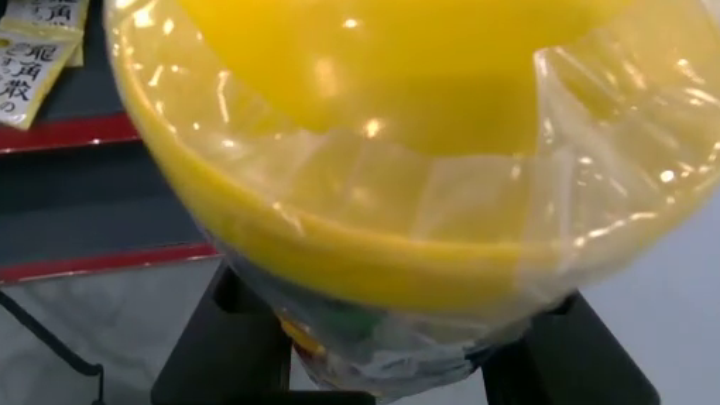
Query: How far into the scene is the spot at [34, 266], counting from the camera, in millimetres? No need to be exact. Return JSON.
Result: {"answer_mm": 984}
Query: Along the viewing direction, how far away is the spot at [158, 282], in millimetres? No need to be exact. Return JSON.
Result: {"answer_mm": 1079}
Query: camera to the spot at [9, 354] distance pls
Use millimetres. No need to be exact. Return JSON.
Result: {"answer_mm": 980}
Query: Find the depth of the spot at [648, 281]. Use millimetres. No need to be exact. Return JSON.
Result: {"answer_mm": 1229}
Query: If you measured straight from the spot at [9, 354] to the spot at [43, 124] with a ruler, what would you get, in millimetres? No need to be exact. Return JSON.
Result: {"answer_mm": 620}
Query: Give me the range from the camera to the spot at [71, 215]. Use millimetres. No need to be exact. Return JSON.
Result: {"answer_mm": 1031}
Query: What's the depth of the spot at [43, 124] in this frame, in millimetres? No need to be exact. Return JSON.
Result: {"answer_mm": 665}
Query: Checking: how far is the spot at [78, 44] from my camera right now, in millimetres? No need to be exact. Return JSON.
Result: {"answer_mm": 710}
